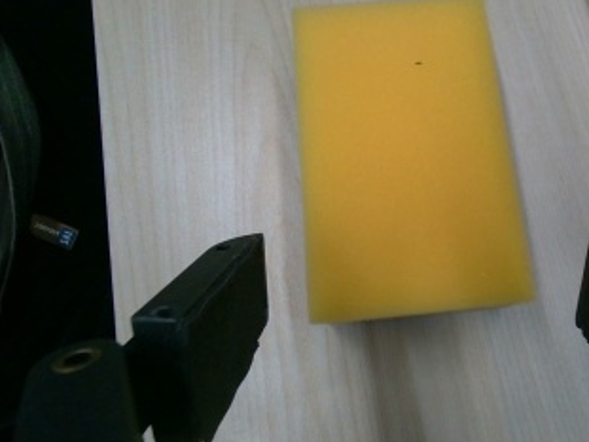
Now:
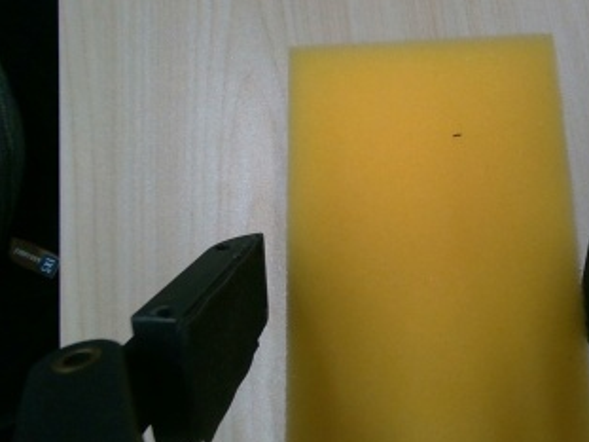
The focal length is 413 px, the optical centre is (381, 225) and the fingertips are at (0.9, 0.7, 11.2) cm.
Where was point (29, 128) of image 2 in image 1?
[44, 117]
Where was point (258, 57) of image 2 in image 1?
[260, 28]
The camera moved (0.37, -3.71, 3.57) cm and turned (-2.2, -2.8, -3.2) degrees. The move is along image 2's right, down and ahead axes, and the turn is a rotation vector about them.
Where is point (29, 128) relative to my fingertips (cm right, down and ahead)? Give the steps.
Match in image 1: (44, 117)
Lens distortion: small
With the camera's turn undone = (44, 117) rotated by (2.2, 2.8, 3.2) degrees = (79, 87)
Parallax in x = 79 − 29 = 50 px
Pixels from centre = 79 − 381 = -302 px
Depth = (focal length × move right − pixels from centre × move ahead) ÷ parallax = (413 × 0.37 − (-302) × 3.57) ÷ 50 = (152.81 − (-1078.14)) ÷ 50 = 1230.95 ÷ 50 = 24.6 cm
Right of the camera ≈ -21.2 cm
Down from the camera ≈ -5.8 cm
From the fingertips = (right, down, depth) − fingertips = (-21.2, -5.8, 24.6) − (0.9, 0.7, 11.2) = (-22.1, -6.5, 13.4) cm
Would closing now pinch that exact spot? no
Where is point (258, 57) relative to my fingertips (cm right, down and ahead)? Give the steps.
Match in image 1: (260, 28)
Lens distortion: small
With the camera's turn undone = (260, 28) rotated by (2.2, 2.8, 3.2) degrees = (291, 5)
Parallax in y = 5 − 57 = -52 px
Pixels from centre = 5 − 225 = -220 px
Depth = (focal length × move down − pixels from centre × move ahead) ÷ parallax = (413 × (-3.71) − (-220) × 3.57) ÷ (-52) = (-1532.23 − (-785.4)) ÷ (-52) = -746.83 ÷ (-52) = 14.4 cm
Right of the camera = (x − centre x) × depth ÷ focal length = (258 − 381) × 14.4 ÷ 413 = -4.3 cm
Down from the camera = (y − centre y) × depth ÷ focal length = (57 − 225) × 14.4 ÷ 413 = -5.9 cm
From the fingertips = (right, down, depth) − fingertips = (-4.3, -5.9, 14.4) − (0.9, 0.7, 11.2) = (-5.2, -6.6, 3.2) cm
Would closing now pinch that exact spot? no
